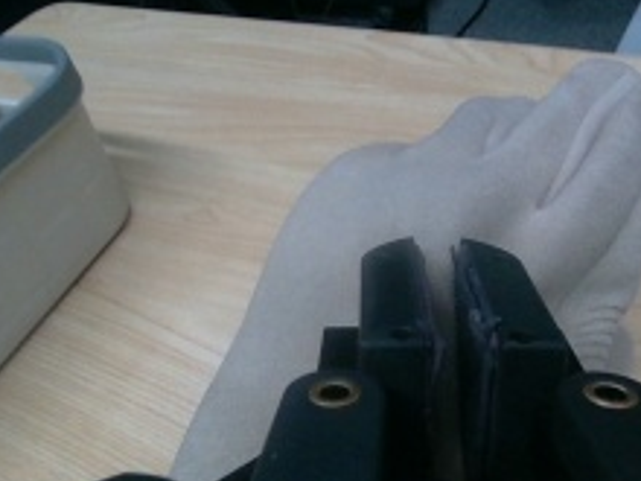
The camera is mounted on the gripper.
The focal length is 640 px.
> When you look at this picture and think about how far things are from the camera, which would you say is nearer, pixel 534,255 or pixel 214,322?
pixel 534,255
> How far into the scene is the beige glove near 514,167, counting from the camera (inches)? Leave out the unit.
6.0
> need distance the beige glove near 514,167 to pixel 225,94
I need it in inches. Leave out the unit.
11.5
